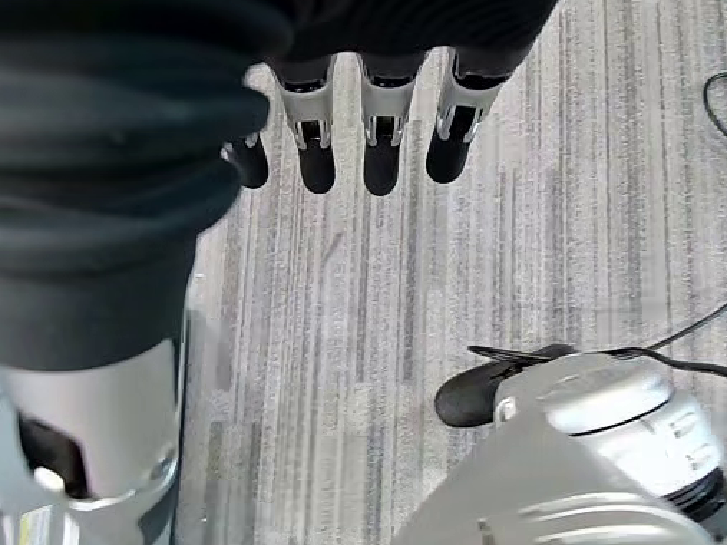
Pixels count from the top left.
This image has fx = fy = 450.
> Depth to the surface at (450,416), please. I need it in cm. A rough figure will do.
around 57 cm
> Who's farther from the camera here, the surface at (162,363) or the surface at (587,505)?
the surface at (587,505)
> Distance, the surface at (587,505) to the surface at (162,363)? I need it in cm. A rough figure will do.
around 14 cm
